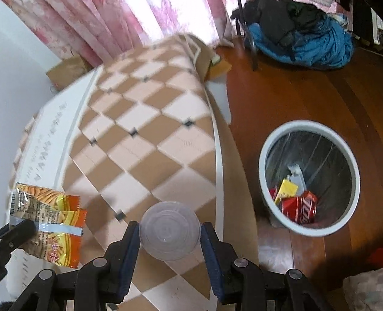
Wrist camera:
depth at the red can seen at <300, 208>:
16.2 inches.
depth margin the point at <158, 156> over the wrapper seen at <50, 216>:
3.6 inches.
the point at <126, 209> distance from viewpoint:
8.1 inches.
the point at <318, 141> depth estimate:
14.6 inches.
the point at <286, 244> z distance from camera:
18.9 inches.
